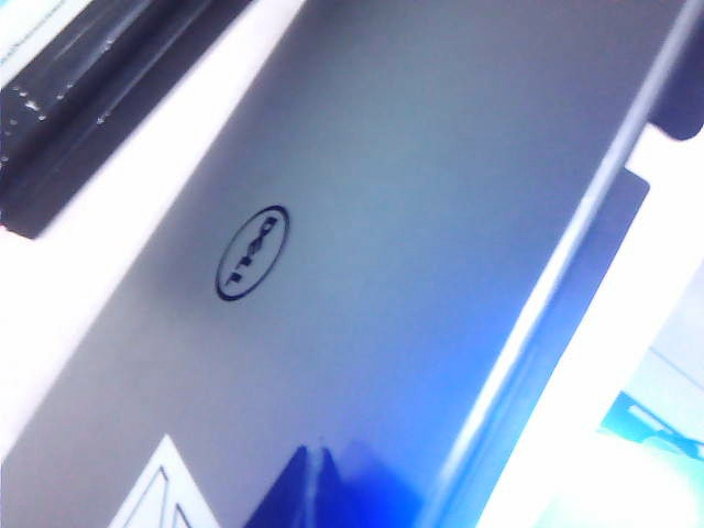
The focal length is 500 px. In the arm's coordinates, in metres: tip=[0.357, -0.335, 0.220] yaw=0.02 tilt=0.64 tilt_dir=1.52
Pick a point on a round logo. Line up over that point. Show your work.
Round logo: pixel (253, 252)
Spot straight below the gripper: (314, 447)
Error right in the picture ≈ -0.026 m
Error up in the picture ≈ 0.053 m
Picture right, in the arm's axes = (cos(yaw), sin(yaw)) = (cos(0.02), sin(0.02)) = (1.000, 0.020)
Picture up, in the arm's axes = (-sin(yaw), cos(yaw)) = (-0.020, 1.000)
Move = error right × picture right + error up × picture up = -0.026 × (1.000, 0.020) + 0.053 × (-0.020, 1.000) = (-0.027, 0.052) m
Target = tip + move = (0.357, -0.335) + (-0.027, 0.052) = (0.330, -0.283) m
Distance to move = √((-0.027)² + 0.052²) = 0.059 m
Lined up before the move (within 0.02 m)? 0.059 ≥ 0.02, so no
